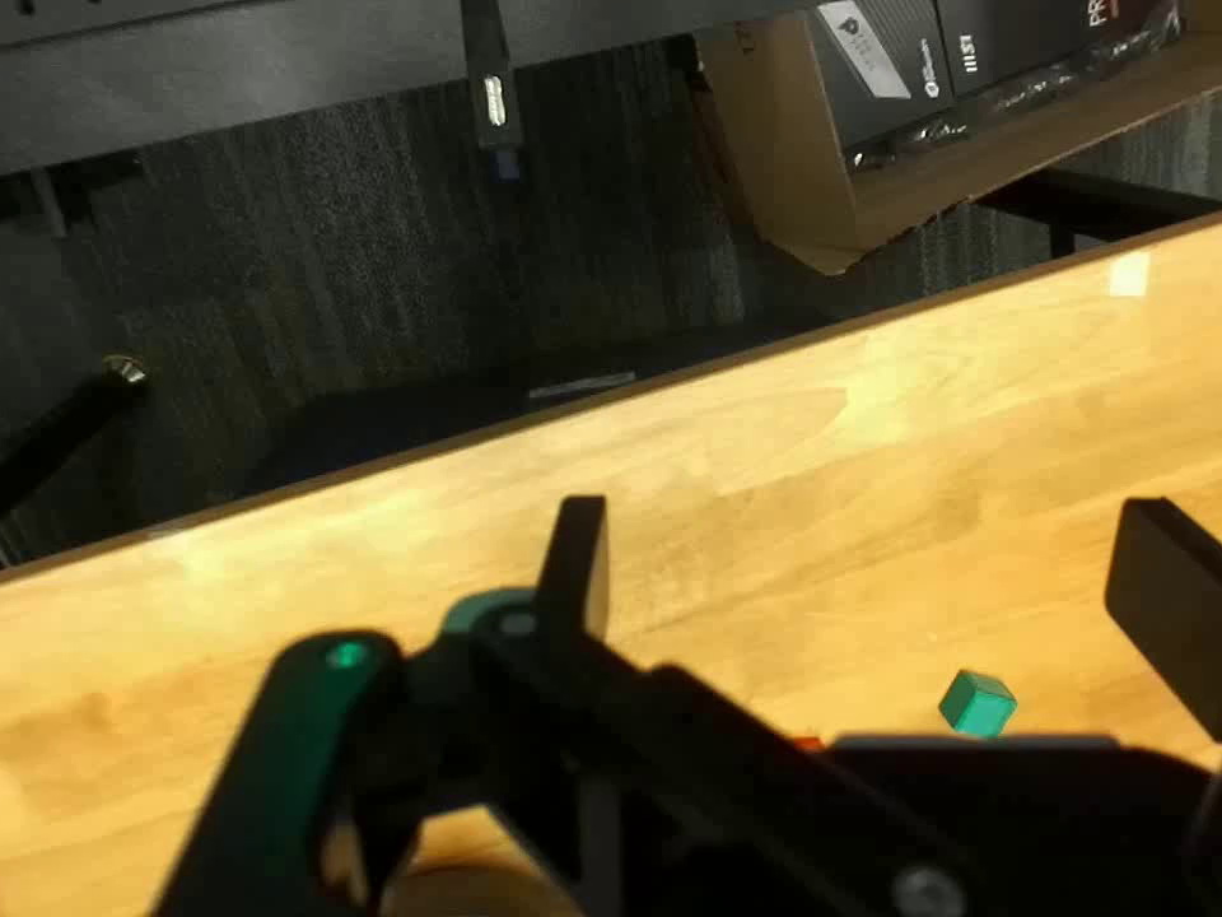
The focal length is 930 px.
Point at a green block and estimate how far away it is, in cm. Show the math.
Position in the image: (978, 704)
Edge pixels: (948, 688), (1006, 722)
Span in pixels = sqrt((1006 - 948)^2 + (722 - 688)^2) = 67 px
Physical span ≈ 4.7 cm
Depth = focal length * physical span / span in pixels = 930 * 4.7 / 67 = 65.2 cm
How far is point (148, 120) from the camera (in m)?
0.441
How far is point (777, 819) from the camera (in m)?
0.076
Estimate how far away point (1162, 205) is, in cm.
75.0
